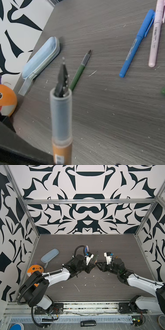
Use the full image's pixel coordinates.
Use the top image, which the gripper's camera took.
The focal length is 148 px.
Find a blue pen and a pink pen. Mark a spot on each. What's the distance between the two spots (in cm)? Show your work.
Blue pen: at (135, 44), depth ≈ 28.1 cm
Pink pen: at (156, 33), depth ≈ 25.9 cm
Offset in the image plane ≈ 3.2 cm
Depth offset = 28.1 - 25.9 = 2.2 cm
Total distance = √(offset in the image plane² + depth offset²) = √(3.2² + 2.2²) = 3.9 cm
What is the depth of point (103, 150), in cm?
24.5
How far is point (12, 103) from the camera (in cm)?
50.6
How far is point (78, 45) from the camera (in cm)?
43.7
